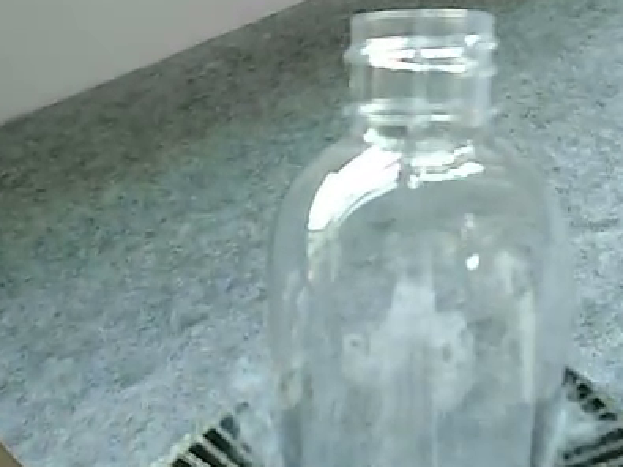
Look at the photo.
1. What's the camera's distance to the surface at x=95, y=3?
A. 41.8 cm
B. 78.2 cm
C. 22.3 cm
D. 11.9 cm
A. 41.8 cm
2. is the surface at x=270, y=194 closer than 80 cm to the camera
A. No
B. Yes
B. Yes
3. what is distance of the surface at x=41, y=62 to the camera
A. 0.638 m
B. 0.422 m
B. 0.422 m
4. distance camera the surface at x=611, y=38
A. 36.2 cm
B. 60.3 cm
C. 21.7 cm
A. 36.2 cm
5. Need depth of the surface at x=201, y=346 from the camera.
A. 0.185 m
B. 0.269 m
B. 0.269 m
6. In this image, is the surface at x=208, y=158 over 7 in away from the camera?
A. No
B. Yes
B. Yes
